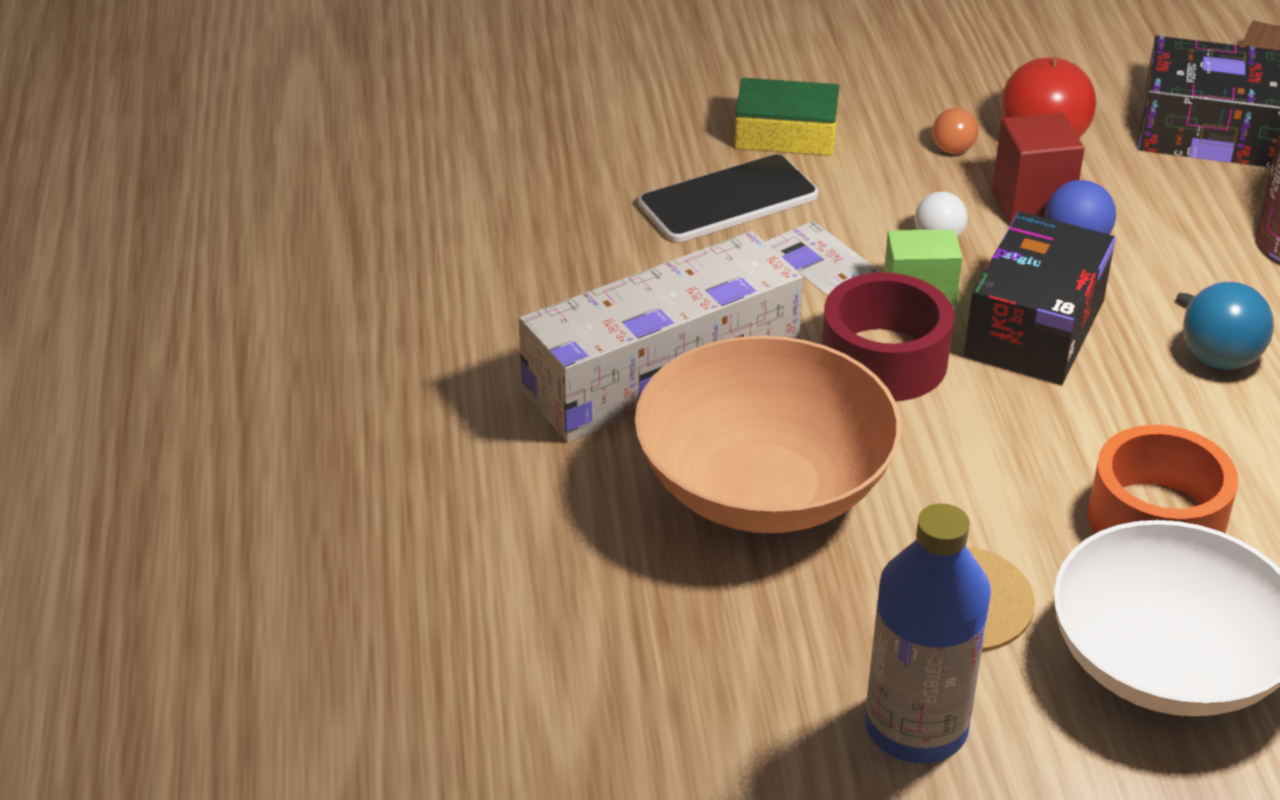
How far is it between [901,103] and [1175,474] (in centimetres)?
52.6

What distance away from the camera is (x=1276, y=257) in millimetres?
1675

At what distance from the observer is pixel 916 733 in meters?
1.272

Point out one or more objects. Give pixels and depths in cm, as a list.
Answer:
- ball (955,130): 177.4 cm

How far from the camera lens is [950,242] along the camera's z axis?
1.623 metres

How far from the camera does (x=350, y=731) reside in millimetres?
1309

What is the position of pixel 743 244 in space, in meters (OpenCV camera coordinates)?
(0.079, -0.119, 1.581)

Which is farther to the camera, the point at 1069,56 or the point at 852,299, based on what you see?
the point at 1069,56

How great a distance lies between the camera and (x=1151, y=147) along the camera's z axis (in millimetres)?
1800

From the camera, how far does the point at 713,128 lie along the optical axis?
1.832m

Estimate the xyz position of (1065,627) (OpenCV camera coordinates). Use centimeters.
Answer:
(27.0, 14.4, 131.4)

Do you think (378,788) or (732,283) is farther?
(732,283)

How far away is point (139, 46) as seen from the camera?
1.937m

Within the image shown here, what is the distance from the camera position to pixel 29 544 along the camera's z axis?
1.436 m

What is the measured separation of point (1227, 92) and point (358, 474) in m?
0.818

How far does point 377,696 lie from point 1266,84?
952 millimetres

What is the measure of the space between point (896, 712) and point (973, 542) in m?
0.208

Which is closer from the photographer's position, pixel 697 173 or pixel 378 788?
pixel 378 788
